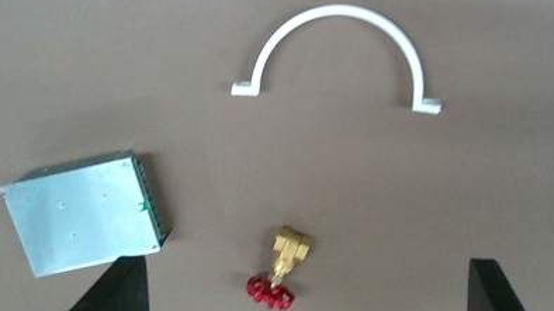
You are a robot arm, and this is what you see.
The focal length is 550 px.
The grey metal plate at x=85, y=210 measures fourteen centimetres across.
Going straight from the red-handled brass valve at x=279, y=263 to the grey metal plate at x=85, y=210 covers nineteen centimetres.
The grey metal plate at x=85, y=210 has a depth from the camera of fifty-two centimetres.
